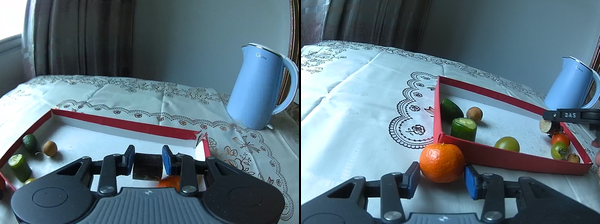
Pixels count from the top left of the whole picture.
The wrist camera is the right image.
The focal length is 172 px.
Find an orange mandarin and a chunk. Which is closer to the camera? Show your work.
Orange mandarin: pixel (442, 163), depth ≈ 13.7 cm
Chunk: pixel (547, 126), depth ≈ 27.7 cm
Compare the depths: 13.7 < 27.7
Closer to the camera: orange mandarin
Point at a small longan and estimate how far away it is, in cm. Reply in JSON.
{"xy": [573, 158], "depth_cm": 24.8}
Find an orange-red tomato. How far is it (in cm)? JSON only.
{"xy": [560, 139], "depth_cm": 28.2}
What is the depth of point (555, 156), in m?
0.26
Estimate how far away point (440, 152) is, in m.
0.14
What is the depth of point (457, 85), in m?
0.33
